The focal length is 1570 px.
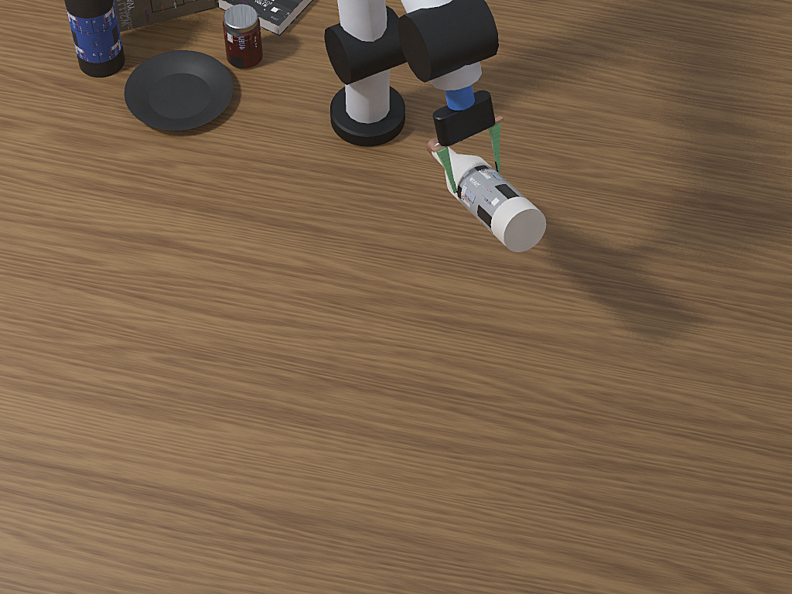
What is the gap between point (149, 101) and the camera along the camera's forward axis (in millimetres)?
2935

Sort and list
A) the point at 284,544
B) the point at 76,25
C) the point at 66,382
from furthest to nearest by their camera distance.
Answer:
the point at 76,25 → the point at 66,382 → the point at 284,544

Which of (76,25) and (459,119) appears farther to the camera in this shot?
(76,25)

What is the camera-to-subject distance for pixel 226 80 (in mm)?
2950

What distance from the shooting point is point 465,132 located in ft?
8.01

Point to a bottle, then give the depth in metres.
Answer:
(494, 201), 2.434 metres

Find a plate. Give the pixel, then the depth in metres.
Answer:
[179,90], 2.953 metres

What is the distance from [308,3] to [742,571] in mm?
1408

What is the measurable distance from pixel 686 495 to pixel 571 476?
0.593ft

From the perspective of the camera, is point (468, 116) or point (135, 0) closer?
point (468, 116)

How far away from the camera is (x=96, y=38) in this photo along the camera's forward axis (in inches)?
113.83

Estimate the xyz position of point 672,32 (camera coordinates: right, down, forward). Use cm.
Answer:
(53.9, -51.6, 305.3)

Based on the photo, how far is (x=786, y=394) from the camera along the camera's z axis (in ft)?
8.43

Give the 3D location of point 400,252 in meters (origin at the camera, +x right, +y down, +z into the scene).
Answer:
(0.007, -0.078, 2.737)

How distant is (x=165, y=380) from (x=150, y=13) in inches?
32.66

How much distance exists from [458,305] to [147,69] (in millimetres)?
786

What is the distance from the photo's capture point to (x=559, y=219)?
2781mm

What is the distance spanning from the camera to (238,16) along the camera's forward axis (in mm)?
2916

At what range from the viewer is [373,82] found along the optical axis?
2780 millimetres
